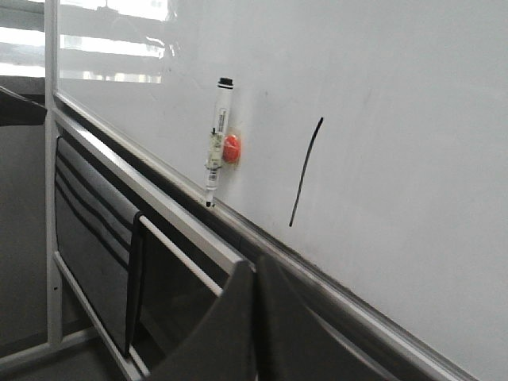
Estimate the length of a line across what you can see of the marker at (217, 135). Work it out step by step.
Physical span ≈ 13.6 cm
Opposite edges: (207, 206), (226, 77)
Span in pixels = √((226 - 207)² + (206 - 77)²) = 130 px
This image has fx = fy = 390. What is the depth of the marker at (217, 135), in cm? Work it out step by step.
Depth = focal length · physical span / span in pixels = 390 · 13.6 / 130 = 40.8 cm
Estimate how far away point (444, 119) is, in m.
0.244
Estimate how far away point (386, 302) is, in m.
0.290
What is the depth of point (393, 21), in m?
0.263
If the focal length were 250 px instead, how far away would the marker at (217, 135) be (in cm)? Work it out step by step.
Depth = focal length · physical span / span in pixels = 250 · 13.6 / 130 = 26.2 cm
